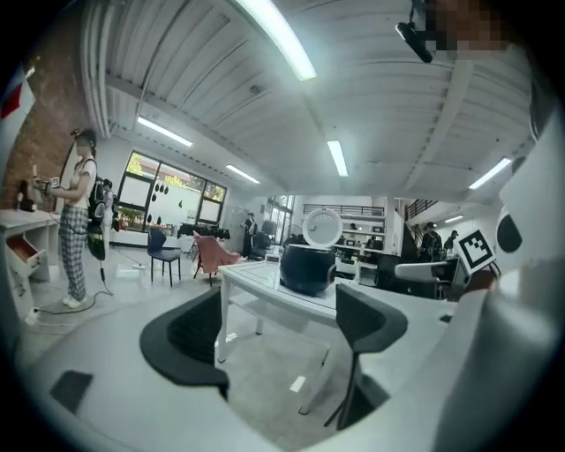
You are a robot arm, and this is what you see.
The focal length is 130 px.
[request] Give me the range from the camera to the rice cooker seen at x=306, y=267. Measure in feet. Round it. Reply in plain English.
[reply] Somewhere near 2ft.
[request] Is the spot at pixel x=349, y=240 nearer than 14ft to the camera or not?
[reply] yes
[request] Estimate the distance that separates the rice cooker seen at x=306, y=267 and the spot at pixel x=195, y=211. Measure in feet. Round it. Reply in plain English.
[reply] Straight line: 16ft.
